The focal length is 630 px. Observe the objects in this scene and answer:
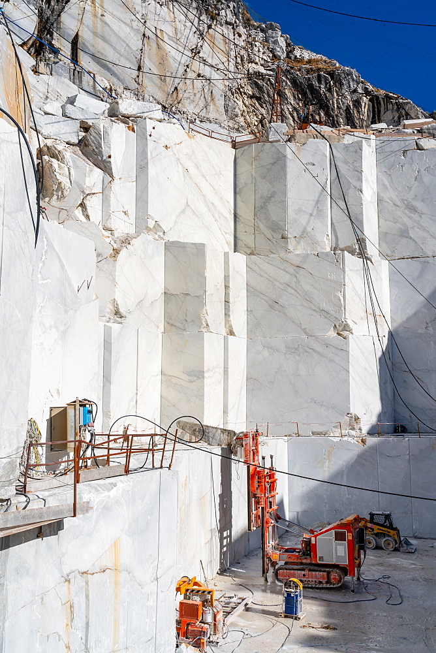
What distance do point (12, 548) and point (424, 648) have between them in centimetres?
852

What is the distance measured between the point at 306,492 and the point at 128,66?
63.8ft

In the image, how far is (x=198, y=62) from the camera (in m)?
29.9

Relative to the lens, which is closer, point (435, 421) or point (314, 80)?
point (435, 421)

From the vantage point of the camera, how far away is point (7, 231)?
7.22m

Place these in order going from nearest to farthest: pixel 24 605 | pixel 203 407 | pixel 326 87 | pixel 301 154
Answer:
1. pixel 24 605
2. pixel 203 407
3. pixel 301 154
4. pixel 326 87

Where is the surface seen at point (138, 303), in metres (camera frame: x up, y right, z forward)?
(0.70, -2.48, 19.59)

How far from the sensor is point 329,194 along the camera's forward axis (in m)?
24.2

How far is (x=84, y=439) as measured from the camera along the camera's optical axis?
1220 cm

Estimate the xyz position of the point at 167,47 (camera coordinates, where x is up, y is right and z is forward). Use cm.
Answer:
(1266, -230, 2872)

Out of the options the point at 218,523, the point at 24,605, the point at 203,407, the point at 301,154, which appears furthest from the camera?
the point at 301,154

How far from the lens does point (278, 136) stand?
2453cm

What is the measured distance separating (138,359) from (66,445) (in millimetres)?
6739

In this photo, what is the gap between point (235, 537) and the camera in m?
16.8

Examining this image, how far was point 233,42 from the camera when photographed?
3238 centimetres

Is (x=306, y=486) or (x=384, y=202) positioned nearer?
(x=306, y=486)

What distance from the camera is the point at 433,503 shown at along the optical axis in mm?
19594

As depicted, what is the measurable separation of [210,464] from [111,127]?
37.3 feet

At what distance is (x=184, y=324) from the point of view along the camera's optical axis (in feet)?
68.0

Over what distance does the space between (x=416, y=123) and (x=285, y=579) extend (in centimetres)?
1981

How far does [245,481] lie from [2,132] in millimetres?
12772

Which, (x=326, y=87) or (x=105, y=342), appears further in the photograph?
(x=326, y=87)

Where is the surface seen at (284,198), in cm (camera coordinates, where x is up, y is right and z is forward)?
(482, 253, 2384)
